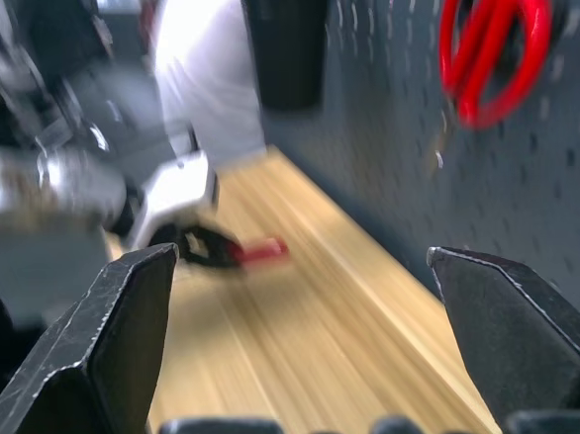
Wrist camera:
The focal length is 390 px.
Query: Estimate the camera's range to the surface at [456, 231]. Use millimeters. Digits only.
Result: 349
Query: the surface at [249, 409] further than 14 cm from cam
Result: Yes.
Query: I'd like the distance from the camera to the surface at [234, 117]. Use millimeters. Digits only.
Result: 991
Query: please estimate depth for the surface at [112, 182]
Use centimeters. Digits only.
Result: 34.1
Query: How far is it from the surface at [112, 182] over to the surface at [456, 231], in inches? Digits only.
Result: 12.1
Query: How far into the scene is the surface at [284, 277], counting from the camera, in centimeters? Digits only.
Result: 43.6
